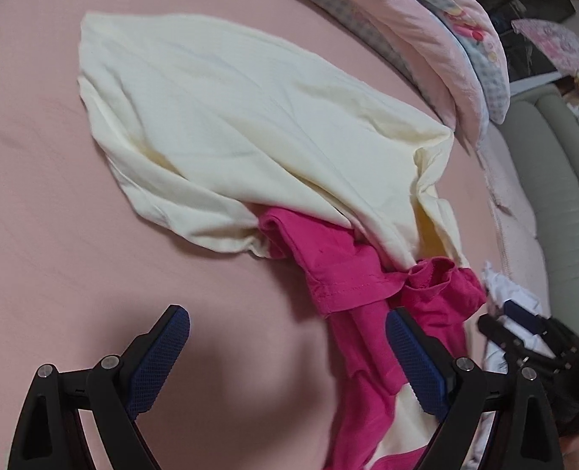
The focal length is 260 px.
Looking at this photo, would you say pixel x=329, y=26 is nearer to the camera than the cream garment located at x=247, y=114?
No
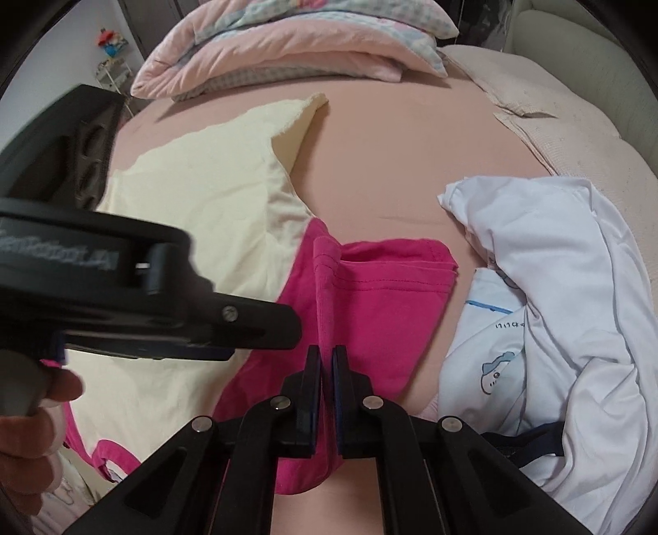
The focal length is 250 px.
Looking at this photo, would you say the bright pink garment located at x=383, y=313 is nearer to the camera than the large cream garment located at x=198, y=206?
Yes
